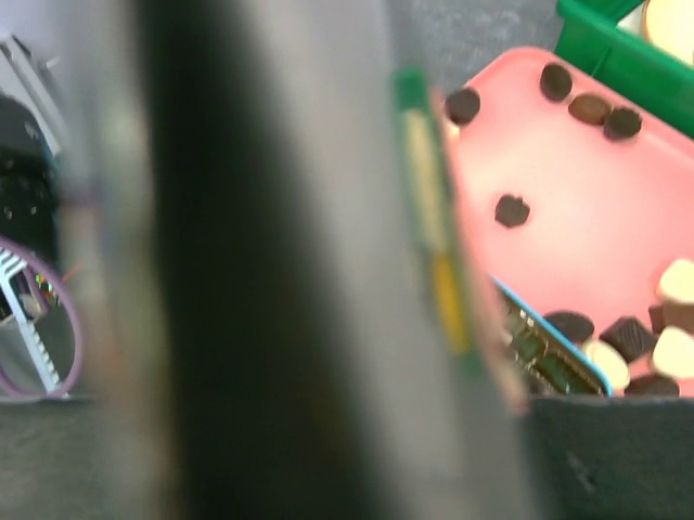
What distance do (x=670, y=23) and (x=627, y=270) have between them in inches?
9.25

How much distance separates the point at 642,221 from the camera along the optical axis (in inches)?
13.46

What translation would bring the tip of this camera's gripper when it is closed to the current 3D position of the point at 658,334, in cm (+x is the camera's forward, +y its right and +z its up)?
(15.5, 22.9, -3.3)

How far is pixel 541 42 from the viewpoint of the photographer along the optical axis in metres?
0.42

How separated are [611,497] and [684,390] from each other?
1.127 ft

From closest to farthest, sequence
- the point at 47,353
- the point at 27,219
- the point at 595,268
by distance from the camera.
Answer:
1. the point at 27,219
2. the point at 595,268
3. the point at 47,353

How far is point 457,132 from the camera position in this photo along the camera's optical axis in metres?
0.38

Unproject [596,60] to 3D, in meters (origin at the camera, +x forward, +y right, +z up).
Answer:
(0.371, 0.223, 0.178)

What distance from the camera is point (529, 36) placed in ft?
1.40

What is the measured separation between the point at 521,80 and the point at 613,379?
28.0 centimetres

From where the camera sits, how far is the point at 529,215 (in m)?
0.35

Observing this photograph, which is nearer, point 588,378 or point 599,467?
point 599,467

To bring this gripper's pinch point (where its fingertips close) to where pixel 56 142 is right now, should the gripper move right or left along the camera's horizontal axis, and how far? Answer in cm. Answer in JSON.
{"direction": "left", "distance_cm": 30.3}

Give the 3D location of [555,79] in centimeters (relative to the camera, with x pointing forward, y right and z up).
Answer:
(37.9, 19.0, 16.4)

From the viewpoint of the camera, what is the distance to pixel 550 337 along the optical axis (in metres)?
0.27

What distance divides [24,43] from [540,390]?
26.36 inches

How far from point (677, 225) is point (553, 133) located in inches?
4.91

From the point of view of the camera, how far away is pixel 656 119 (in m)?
0.36

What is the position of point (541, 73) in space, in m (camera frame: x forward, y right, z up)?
(0.403, 0.189, 0.181)

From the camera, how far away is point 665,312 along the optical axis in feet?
1.00

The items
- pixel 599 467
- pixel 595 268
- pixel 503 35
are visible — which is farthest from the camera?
pixel 503 35

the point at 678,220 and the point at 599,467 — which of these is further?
the point at 678,220

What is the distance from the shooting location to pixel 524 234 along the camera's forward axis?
34.9 cm

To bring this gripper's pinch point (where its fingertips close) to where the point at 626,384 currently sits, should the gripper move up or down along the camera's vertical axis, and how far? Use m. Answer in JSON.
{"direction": "down", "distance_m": 0.065}

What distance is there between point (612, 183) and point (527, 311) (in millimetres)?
169

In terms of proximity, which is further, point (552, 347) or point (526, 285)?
point (526, 285)

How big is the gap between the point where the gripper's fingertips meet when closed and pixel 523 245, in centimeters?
24.8
